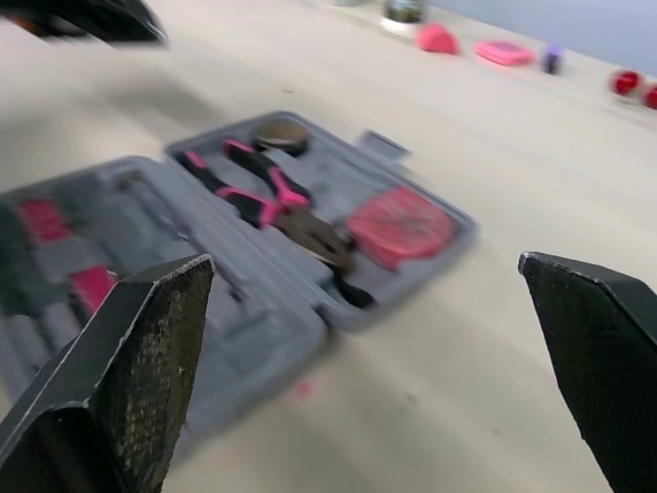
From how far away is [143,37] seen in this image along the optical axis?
267mm

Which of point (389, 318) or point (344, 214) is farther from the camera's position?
point (344, 214)

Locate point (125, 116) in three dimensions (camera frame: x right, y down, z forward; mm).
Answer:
(-181, -116, 394)

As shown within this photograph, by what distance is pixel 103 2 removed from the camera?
0.259 meters

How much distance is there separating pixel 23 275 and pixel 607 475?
0.849ft

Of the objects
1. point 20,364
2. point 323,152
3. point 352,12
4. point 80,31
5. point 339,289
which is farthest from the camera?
point 352,12

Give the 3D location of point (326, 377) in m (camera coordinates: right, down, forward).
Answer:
(-0.001, 0.060, 0.208)

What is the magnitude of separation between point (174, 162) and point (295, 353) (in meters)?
0.166

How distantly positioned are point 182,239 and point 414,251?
13.3 centimetres

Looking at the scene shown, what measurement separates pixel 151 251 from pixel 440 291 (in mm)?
165

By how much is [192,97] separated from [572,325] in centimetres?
42.6

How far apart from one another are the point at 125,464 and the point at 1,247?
242 millimetres

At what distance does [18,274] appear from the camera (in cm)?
23.1

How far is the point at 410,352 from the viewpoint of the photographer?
0.734 ft

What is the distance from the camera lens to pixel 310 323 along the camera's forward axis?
0.691 feet

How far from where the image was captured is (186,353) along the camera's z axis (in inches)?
3.35

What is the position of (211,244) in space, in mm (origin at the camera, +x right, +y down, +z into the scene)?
(-66, -2, 253)

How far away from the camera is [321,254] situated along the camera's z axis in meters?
0.247

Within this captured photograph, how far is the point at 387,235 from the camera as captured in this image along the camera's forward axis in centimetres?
26.2

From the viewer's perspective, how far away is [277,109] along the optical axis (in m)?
0.428

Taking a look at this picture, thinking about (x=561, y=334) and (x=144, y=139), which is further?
(x=144, y=139)

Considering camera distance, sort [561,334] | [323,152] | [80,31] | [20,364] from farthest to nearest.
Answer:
1. [323,152]
2. [80,31]
3. [20,364]
4. [561,334]
